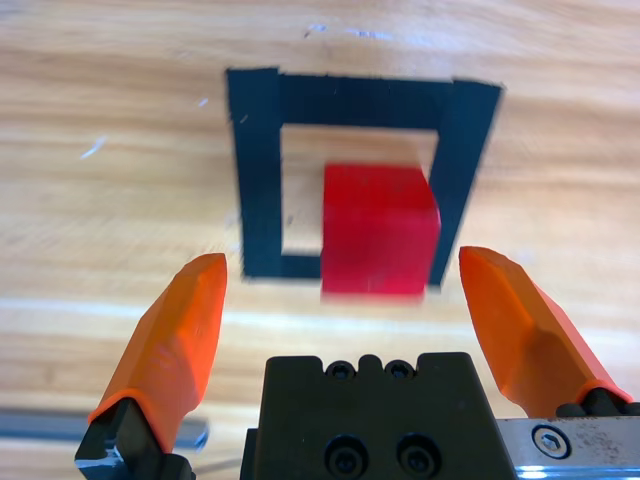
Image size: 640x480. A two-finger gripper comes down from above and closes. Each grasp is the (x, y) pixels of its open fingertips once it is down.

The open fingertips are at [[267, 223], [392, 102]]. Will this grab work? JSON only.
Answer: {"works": false, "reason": "slips"}

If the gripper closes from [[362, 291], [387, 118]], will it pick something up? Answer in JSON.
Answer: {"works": true}

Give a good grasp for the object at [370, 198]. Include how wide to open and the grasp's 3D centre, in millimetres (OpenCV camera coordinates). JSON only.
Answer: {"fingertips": [[298, 216], [448, 221]], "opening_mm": 61, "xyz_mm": [22, -10, 161]}

